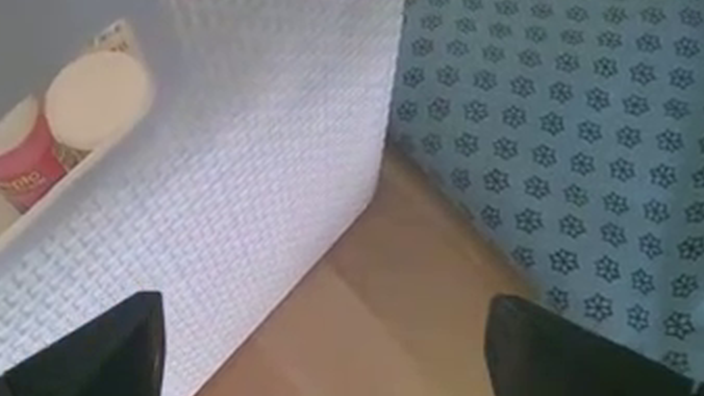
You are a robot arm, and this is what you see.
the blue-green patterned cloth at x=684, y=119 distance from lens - 28.8 cm
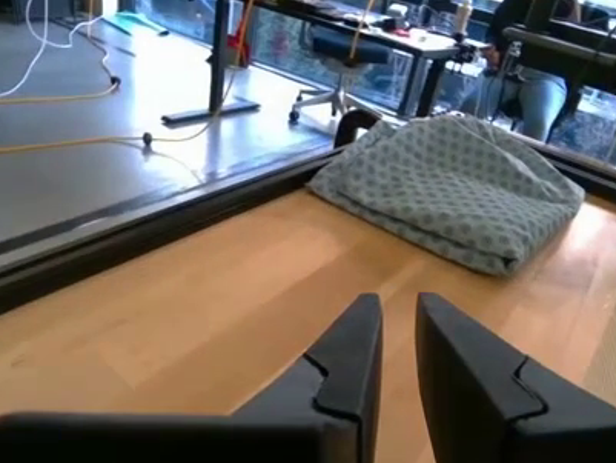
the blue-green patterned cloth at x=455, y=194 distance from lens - 49.1 cm
